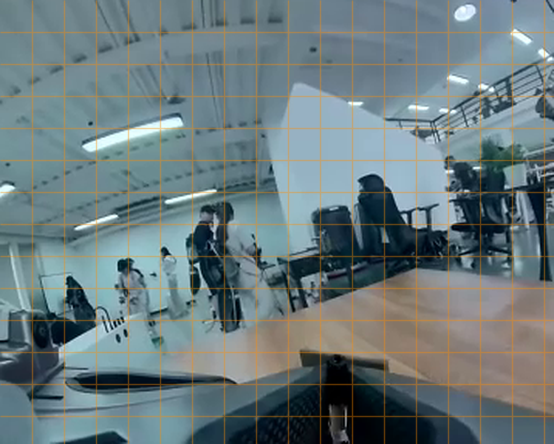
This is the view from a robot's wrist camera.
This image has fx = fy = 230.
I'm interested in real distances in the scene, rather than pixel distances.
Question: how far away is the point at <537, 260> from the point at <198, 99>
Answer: 4.03 metres

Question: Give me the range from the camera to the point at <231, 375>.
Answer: 0.47 metres

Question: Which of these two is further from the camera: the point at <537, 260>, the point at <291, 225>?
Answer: the point at <291, 225>

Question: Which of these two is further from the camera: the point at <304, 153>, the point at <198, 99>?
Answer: the point at <304, 153>

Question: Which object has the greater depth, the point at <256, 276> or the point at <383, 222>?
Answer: the point at <256, 276>

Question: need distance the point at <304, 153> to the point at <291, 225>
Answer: 1.16 metres

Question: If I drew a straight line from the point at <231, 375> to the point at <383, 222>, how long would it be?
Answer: 1.86 metres

